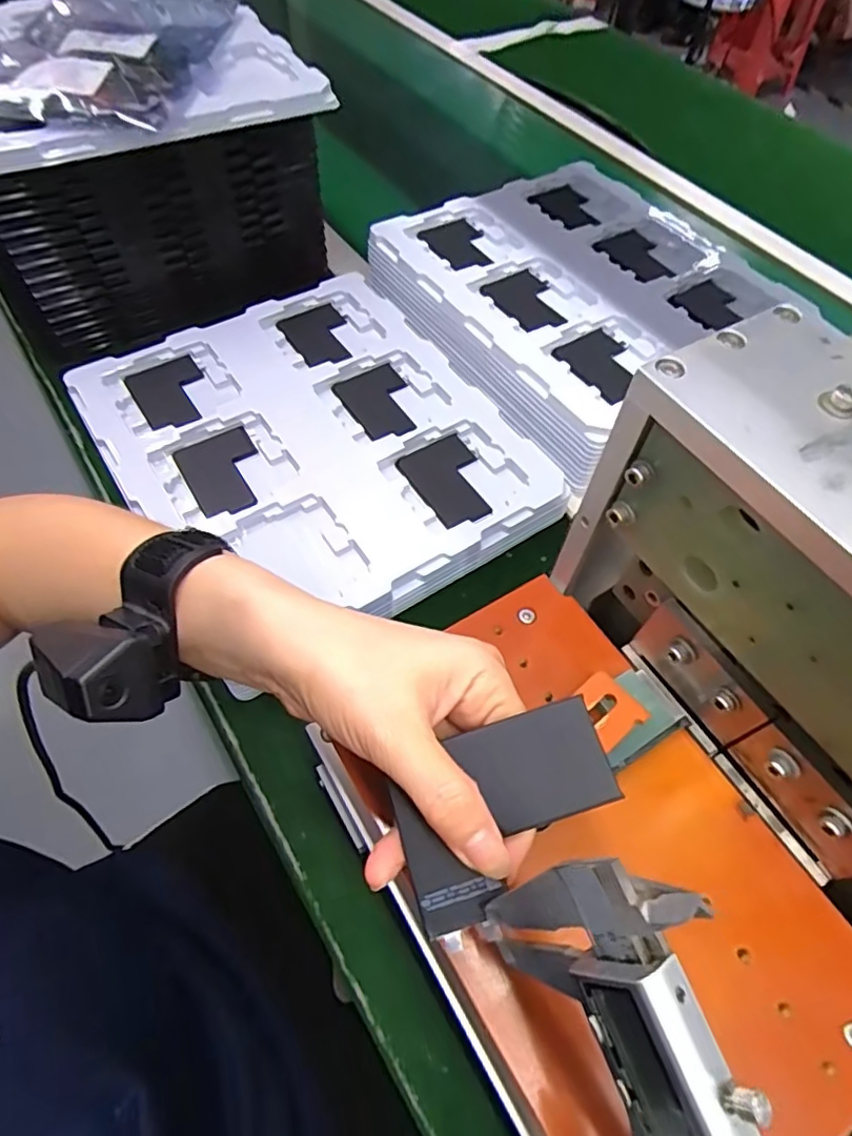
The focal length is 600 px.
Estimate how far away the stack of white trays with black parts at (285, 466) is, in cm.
48.1
